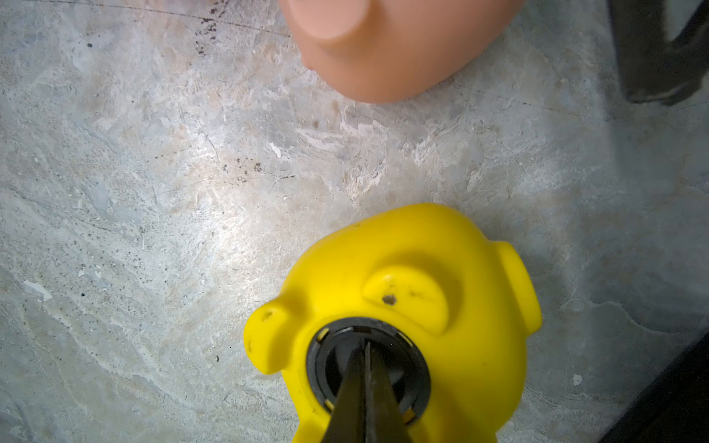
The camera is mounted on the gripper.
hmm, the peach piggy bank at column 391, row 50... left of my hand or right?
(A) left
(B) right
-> B
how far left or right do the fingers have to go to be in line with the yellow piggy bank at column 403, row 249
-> Right: 0.015 m
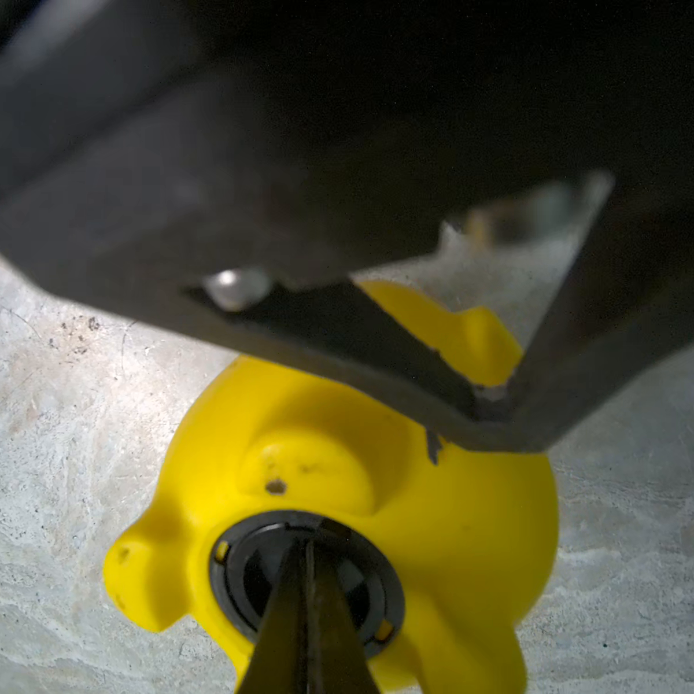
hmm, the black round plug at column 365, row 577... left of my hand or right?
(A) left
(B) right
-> B
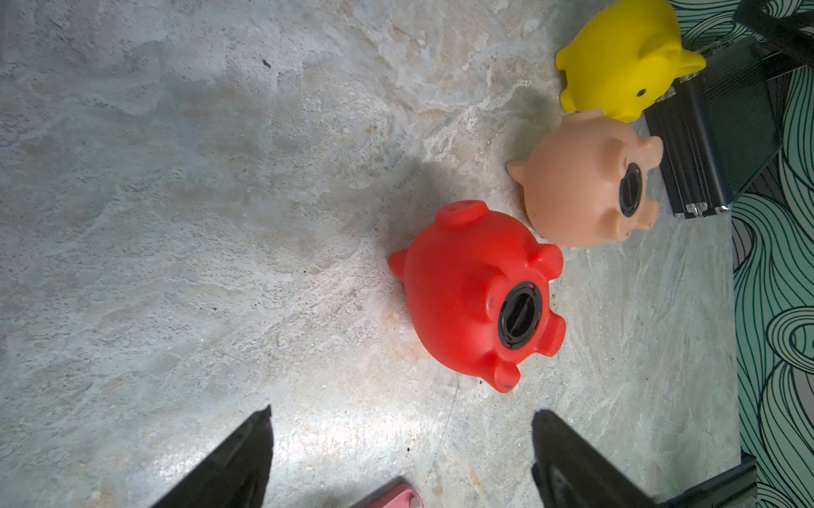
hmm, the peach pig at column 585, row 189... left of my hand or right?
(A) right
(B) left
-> A
